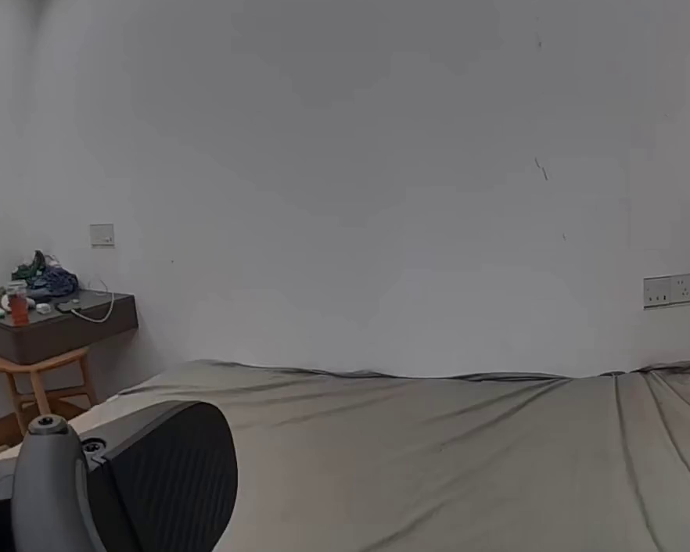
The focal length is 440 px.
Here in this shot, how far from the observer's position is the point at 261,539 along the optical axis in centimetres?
73.2

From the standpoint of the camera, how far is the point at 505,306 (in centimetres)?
128.9

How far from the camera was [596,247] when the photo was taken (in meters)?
1.158

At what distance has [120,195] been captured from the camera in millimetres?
1779

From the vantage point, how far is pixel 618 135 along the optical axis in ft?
3.526

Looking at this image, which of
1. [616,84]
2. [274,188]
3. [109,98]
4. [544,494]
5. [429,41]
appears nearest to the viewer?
[544,494]

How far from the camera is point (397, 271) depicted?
139.2cm

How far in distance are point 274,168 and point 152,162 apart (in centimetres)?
58.4

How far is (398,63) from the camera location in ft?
4.189

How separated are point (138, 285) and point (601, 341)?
1768 mm

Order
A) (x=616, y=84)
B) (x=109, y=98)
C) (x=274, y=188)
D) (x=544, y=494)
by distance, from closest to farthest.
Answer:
(x=544, y=494)
(x=616, y=84)
(x=274, y=188)
(x=109, y=98)

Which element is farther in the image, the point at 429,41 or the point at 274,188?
the point at 274,188

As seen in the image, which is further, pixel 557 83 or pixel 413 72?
pixel 413 72

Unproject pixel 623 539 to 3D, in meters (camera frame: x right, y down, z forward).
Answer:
(0.408, 0.462, 0.557)

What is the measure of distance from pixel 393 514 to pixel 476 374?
0.691 metres

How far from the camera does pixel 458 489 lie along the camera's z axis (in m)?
0.815

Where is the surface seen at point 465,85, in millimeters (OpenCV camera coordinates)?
(346, -572, 1214)

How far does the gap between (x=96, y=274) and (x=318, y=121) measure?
1282mm

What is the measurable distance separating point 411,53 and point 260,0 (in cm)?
63.5

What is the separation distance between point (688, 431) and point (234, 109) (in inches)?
66.36

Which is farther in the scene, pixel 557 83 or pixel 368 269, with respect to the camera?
pixel 368 269

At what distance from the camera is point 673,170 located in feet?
3.375

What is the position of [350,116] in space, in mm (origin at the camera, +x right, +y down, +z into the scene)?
(2, -499, 1362)
